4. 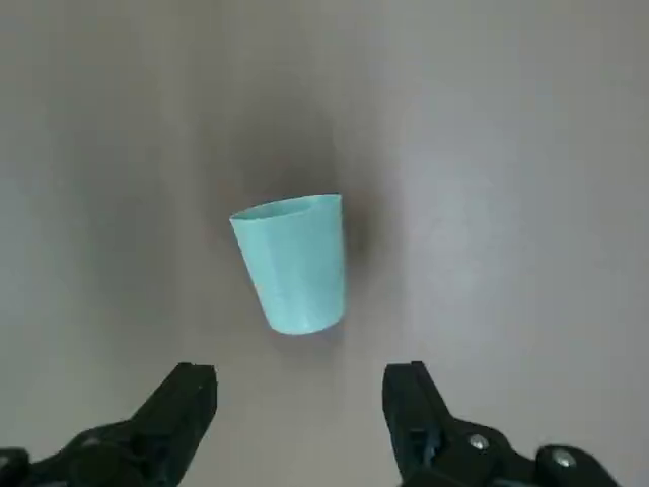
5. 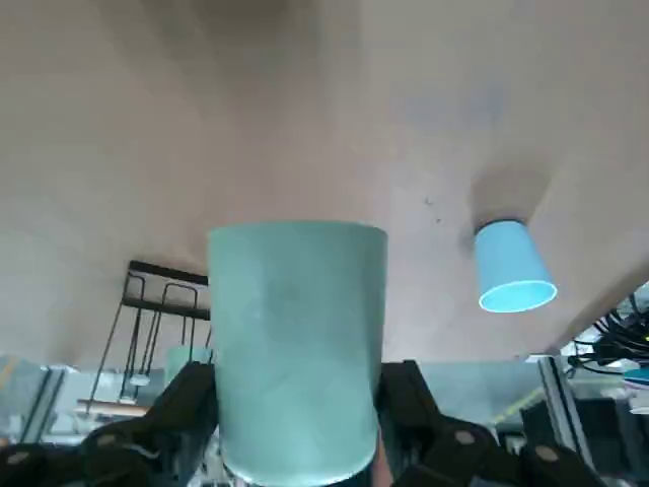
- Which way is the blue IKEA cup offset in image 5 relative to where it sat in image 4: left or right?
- right
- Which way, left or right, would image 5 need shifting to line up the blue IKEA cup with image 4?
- left
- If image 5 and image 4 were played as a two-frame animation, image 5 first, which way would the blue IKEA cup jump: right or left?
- left
